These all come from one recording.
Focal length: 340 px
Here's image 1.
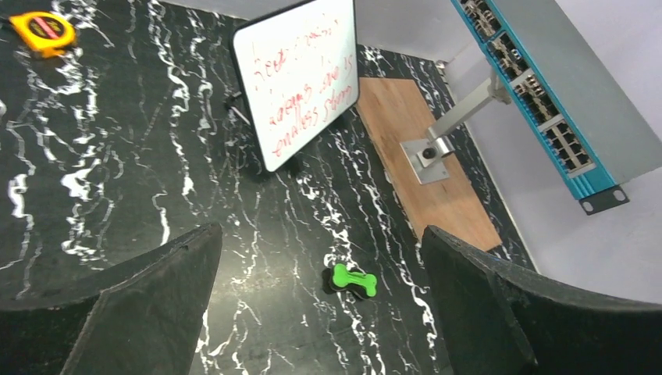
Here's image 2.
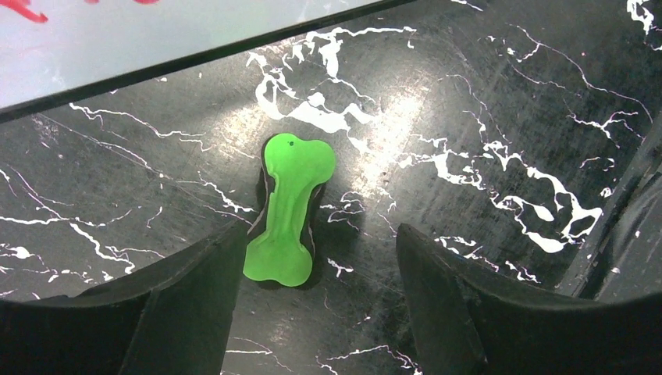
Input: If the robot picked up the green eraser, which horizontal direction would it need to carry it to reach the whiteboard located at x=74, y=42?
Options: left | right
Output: left
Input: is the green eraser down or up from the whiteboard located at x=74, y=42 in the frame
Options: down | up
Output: down
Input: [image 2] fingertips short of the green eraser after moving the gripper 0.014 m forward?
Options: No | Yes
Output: Yes
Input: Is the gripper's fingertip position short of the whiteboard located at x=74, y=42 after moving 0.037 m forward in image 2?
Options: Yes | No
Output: Yes
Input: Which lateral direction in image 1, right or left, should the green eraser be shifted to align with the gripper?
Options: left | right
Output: left
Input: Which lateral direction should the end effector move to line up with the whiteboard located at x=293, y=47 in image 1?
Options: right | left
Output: left
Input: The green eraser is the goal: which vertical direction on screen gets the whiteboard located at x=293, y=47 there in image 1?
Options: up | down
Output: down
